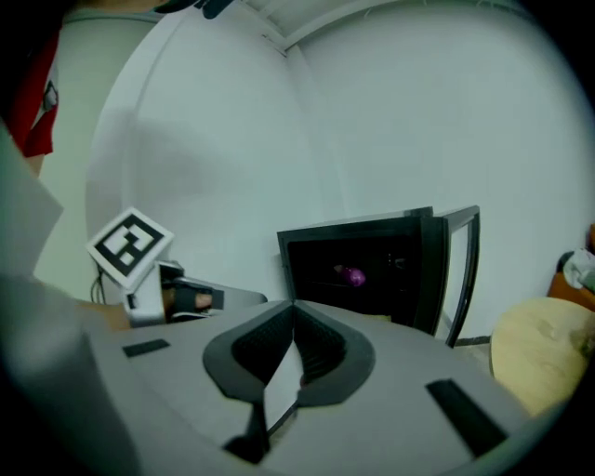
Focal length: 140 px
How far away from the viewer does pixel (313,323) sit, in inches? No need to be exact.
3

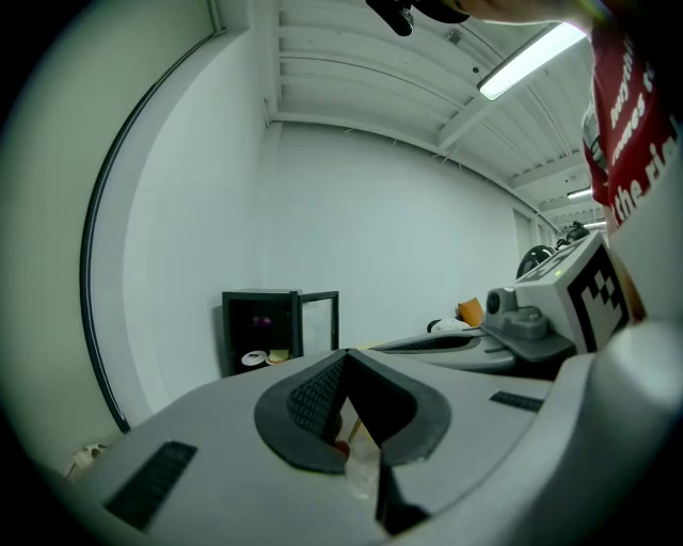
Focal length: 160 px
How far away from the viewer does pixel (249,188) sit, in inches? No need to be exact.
44

